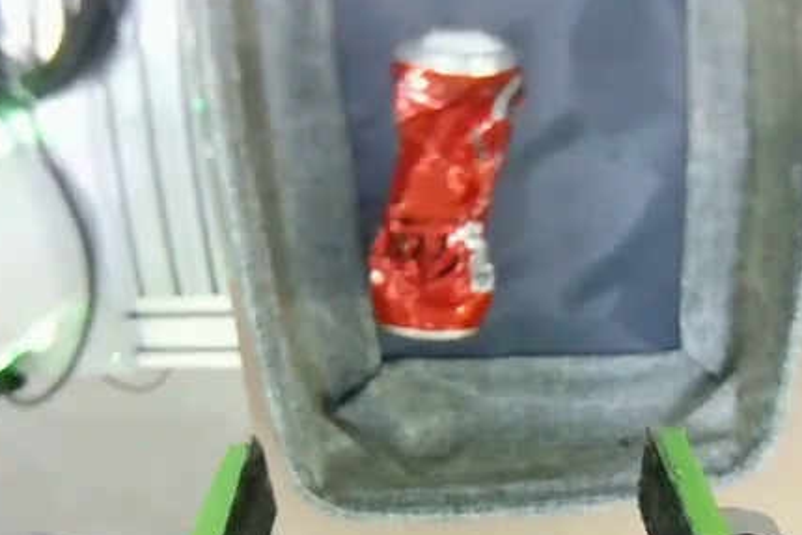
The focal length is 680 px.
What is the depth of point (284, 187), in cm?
30.6
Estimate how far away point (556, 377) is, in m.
0.34
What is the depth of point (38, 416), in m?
1.31
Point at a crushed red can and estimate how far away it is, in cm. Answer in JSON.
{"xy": [457, 79], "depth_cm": 24.4}
